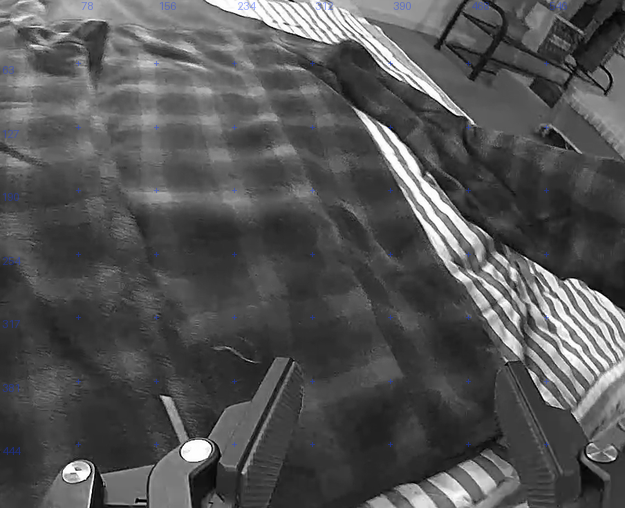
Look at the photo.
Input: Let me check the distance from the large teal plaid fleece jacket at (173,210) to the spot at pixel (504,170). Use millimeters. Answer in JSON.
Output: {"result_mm": 305}
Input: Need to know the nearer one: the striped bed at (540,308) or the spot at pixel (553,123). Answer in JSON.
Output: {"result": "striped bed at (540,308)"}
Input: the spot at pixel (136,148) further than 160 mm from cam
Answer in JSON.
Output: {"result": true}
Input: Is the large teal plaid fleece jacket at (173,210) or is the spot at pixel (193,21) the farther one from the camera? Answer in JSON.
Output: {"result": "spot at pixel (193,21)"}
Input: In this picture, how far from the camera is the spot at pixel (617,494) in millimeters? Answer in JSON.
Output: {"result_mm": 54}
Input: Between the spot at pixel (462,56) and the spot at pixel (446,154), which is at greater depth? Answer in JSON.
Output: {"result": "spot at pixel (462,56)"}
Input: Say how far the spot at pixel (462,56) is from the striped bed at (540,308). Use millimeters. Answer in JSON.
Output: {"result_mm": 1965}
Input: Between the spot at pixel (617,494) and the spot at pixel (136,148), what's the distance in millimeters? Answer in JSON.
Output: {"result_mm": 325}
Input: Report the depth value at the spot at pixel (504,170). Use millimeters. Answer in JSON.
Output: {"result_mm": 378}
